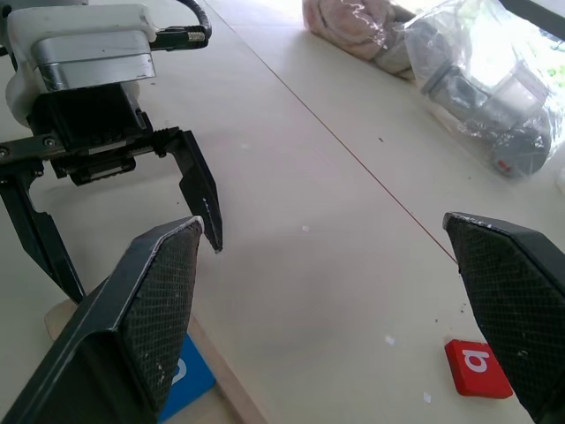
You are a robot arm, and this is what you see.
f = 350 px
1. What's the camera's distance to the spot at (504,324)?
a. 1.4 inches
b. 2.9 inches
b. 2.9 inches
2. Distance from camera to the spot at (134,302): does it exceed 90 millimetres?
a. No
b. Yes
a. No
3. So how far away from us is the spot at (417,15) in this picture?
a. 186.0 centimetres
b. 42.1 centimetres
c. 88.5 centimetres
b. 42.1 centimetres
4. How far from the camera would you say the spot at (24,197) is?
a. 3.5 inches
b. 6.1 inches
b. 6.1 inches
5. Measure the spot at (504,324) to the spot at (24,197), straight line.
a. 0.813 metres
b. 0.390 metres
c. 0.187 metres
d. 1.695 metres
c. 0.187 metres
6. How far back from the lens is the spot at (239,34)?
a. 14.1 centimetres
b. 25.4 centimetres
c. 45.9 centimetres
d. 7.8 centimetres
c. 45.9 centimetres
